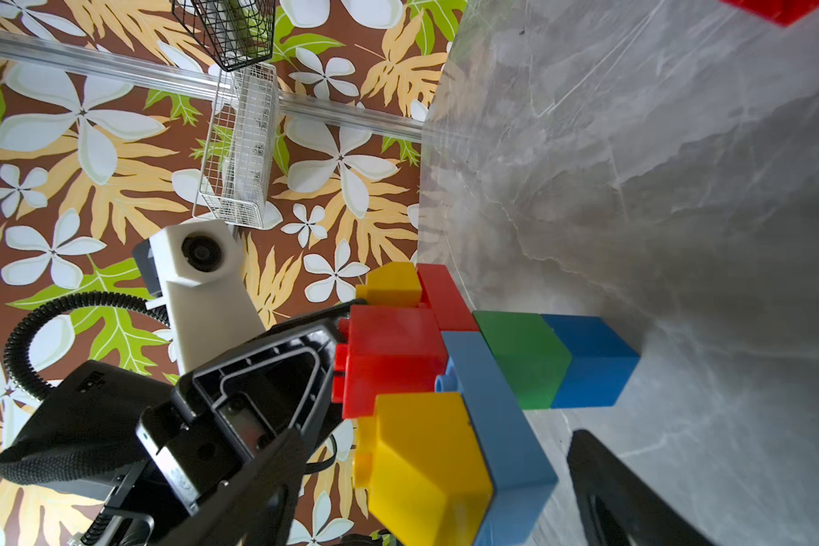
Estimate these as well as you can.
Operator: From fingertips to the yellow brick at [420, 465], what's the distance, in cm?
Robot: 1.5
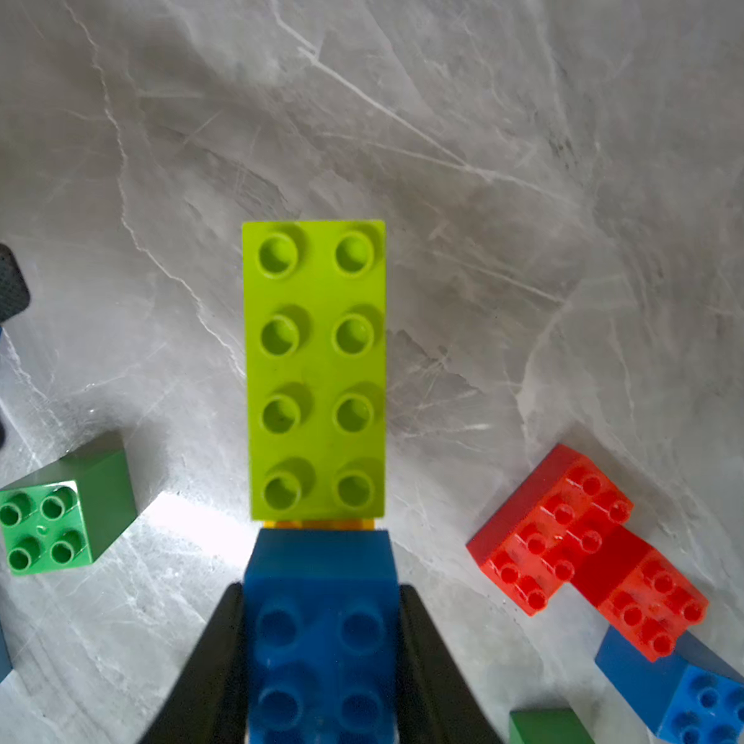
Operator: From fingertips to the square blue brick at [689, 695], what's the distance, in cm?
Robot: 17.4
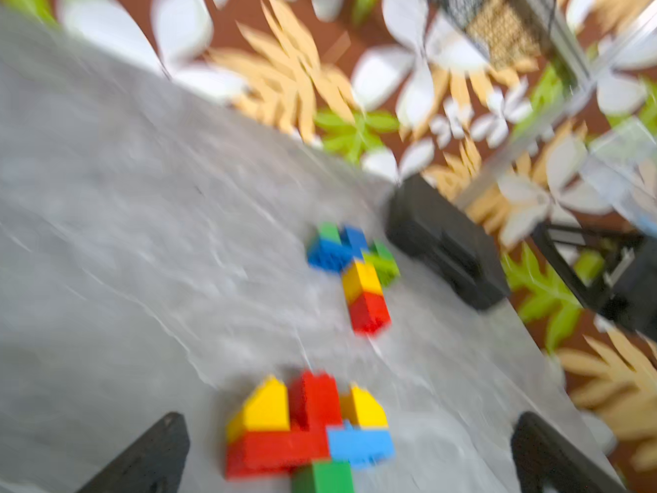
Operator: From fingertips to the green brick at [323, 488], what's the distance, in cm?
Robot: 15.9
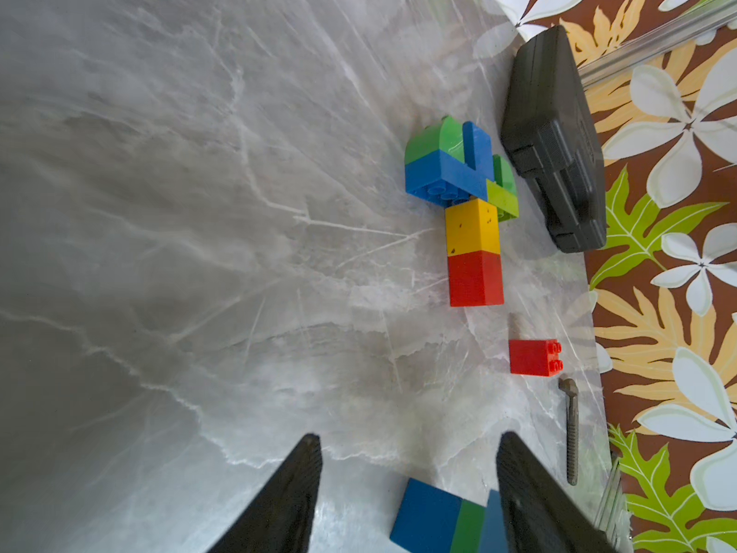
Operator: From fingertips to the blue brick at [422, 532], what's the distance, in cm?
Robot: 11.2
